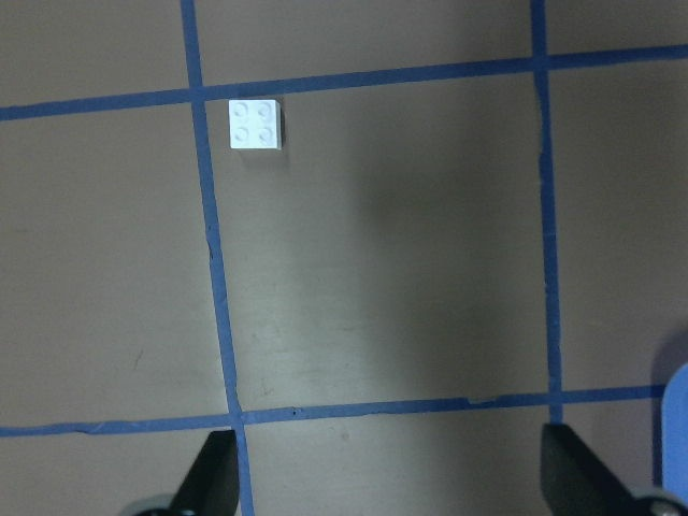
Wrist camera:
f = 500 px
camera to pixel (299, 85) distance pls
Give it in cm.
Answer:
~35.3 cm
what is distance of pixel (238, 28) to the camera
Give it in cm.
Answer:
~35.0 cm
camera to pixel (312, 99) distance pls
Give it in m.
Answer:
~0.354 m
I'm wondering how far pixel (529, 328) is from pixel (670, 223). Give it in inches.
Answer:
~4.9 in
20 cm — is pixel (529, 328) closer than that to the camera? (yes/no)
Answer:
no
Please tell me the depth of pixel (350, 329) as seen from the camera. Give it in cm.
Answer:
~37.4 cm
